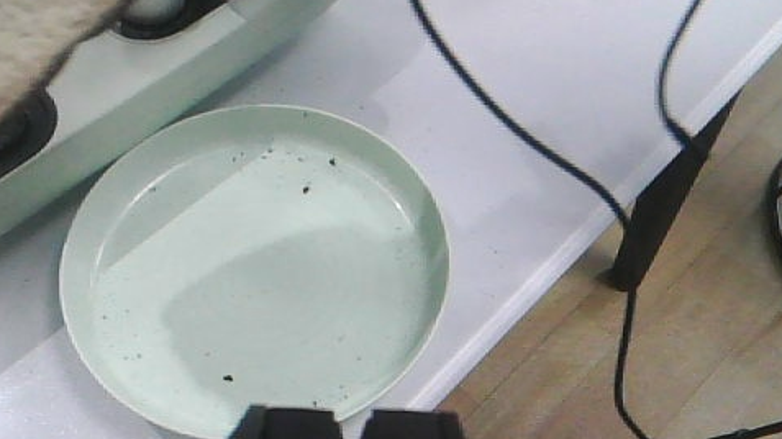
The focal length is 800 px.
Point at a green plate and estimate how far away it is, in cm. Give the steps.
Position in the image: (256, 259)
Opposite edges: (61, 302), (444, 236)
Size in pixels = √((444 − 61)² + (302 − 236)²) = 389 px
True size ≈ 18.4 cm
Distance = focal length × true size ÷ size in pixels = 800 × 18.4 ÷ 389 = 37.8 cm
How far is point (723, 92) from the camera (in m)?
0.461
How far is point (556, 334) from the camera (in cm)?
124.3
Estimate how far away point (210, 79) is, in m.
0.416
